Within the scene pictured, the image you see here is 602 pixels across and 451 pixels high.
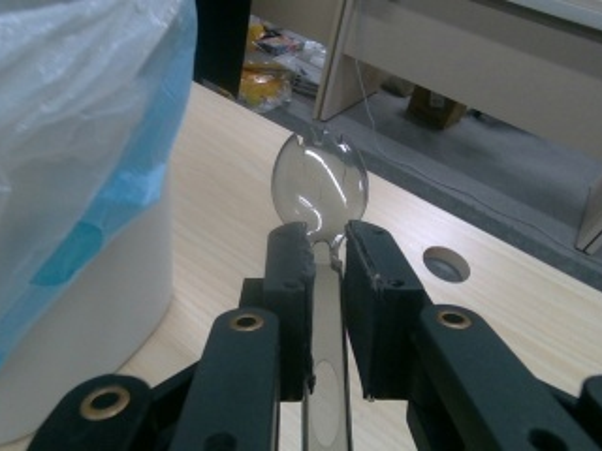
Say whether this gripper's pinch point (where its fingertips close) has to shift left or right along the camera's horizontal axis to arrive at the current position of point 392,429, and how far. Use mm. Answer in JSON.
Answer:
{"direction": "right", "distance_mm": 60}

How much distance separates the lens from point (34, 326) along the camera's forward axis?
19.1 cm

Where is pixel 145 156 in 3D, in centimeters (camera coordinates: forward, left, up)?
(17.2, 6.6, 2.9)

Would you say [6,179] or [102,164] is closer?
[6,179]

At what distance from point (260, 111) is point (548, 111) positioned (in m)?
1.08

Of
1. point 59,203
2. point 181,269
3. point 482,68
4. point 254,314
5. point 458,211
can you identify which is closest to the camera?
point 254,314

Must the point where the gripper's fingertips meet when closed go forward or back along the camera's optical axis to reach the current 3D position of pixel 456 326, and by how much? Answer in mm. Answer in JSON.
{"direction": "back", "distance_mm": 45}

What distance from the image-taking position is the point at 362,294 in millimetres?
82

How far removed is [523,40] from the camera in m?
1.29

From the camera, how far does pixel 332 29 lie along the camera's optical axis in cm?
158.3

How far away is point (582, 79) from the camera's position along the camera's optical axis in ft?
4.16

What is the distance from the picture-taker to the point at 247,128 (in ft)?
1.78

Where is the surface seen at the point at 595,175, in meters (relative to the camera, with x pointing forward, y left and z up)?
(1.928, -1.362, 0.232)

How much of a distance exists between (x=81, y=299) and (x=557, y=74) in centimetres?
150.5

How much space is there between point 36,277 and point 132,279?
8.8 centimetres

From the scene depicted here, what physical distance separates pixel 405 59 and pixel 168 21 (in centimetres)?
153.7

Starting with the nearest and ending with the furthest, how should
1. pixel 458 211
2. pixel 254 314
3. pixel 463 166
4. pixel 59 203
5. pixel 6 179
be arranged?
pixel 254 314, pixel 6 179, pixel 59 203, pixel 458 211, pixel 463 166

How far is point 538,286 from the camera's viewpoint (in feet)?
1.39

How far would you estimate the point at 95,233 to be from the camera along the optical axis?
16.4cm

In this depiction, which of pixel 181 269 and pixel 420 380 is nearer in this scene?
pixel 420 380

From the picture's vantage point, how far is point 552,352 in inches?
14.47

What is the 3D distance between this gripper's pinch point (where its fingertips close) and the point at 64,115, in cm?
9.0

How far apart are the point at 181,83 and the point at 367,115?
1881mm

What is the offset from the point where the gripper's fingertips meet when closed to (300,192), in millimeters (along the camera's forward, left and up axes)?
(6, 5, 16)

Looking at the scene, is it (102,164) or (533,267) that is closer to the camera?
(102,164)

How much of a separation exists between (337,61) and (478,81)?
548 millimetres

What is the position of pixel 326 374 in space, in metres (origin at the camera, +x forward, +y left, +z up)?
(0.084, -0.005, -0.031)
